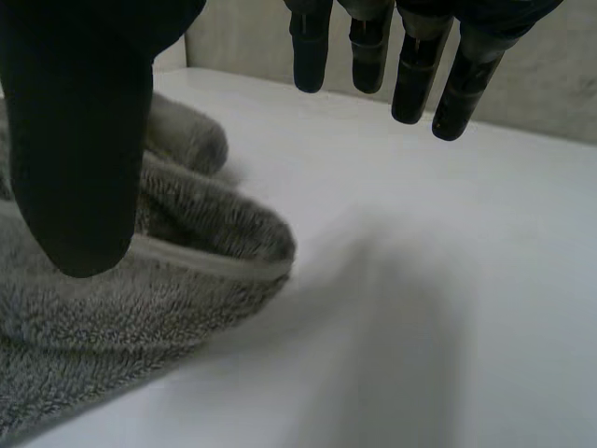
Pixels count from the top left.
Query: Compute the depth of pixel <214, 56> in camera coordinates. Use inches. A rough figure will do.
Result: 33 in.
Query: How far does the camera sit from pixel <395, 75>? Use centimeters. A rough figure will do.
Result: 62 cm.
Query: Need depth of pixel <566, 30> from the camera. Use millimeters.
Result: 476 mm.
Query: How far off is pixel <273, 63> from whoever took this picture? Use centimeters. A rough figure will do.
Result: 75 cm.
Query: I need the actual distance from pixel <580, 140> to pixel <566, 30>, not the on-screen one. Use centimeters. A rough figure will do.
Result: 15 cm.
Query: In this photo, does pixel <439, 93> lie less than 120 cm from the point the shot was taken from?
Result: Yes.
